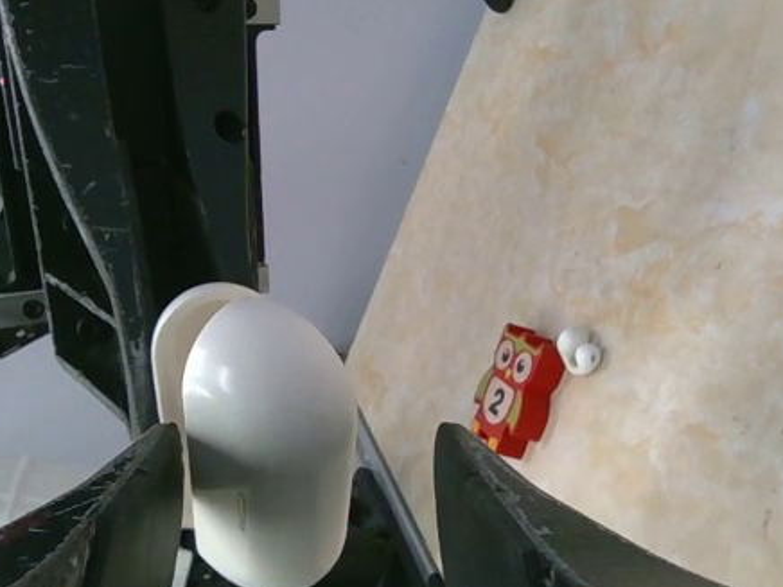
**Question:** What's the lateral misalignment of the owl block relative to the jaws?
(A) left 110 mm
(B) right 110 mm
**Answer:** (B) right 110 mm

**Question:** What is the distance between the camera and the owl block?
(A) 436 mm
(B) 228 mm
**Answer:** (A) 436 mm

